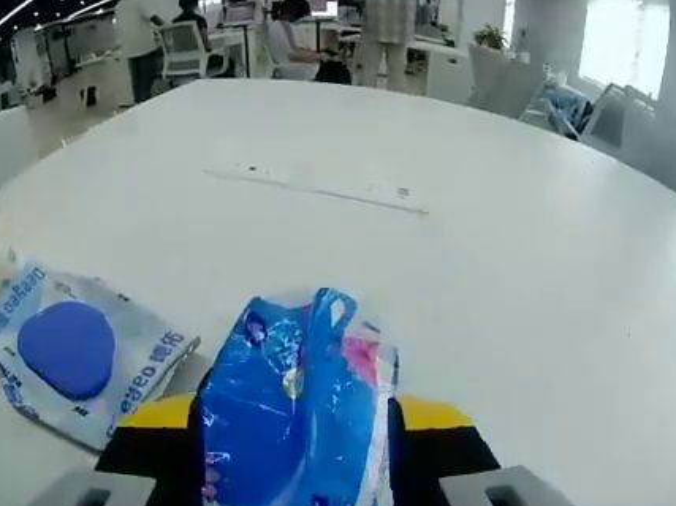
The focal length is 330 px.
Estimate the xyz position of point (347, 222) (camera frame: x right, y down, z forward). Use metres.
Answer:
(0.010, -0.032, 0.349)

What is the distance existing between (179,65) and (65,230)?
290.0 cm

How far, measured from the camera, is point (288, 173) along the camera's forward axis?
42.5cm

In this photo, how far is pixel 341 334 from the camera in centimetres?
16.1

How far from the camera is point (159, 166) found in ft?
1.421

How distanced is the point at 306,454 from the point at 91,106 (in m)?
5.217

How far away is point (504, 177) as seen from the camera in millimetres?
476

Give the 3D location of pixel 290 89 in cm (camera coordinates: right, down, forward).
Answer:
(-11.4, -43.2, 80.0)

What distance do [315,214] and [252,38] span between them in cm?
359.7

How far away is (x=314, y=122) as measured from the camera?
588 mm

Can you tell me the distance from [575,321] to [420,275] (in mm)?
168

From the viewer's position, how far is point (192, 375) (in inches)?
7.89

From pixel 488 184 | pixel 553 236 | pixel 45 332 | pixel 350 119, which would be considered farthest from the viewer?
pixel 350 119

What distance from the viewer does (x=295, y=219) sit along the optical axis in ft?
1.138

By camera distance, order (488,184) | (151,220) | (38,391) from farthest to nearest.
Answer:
1. (488,184)
2. (151,220)
3. (38,391)

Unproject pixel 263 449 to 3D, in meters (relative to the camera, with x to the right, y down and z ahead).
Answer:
(-0.032, 0.093, 0.135)

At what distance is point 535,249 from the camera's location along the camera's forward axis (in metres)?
0.341

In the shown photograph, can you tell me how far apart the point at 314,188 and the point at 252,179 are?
0.268 ft

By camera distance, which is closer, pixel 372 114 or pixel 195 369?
pixel 195 369

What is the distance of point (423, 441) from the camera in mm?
78

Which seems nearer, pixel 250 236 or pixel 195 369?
pixel 195 369

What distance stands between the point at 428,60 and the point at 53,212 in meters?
2.878

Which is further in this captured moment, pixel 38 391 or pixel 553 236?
pixel 553 236
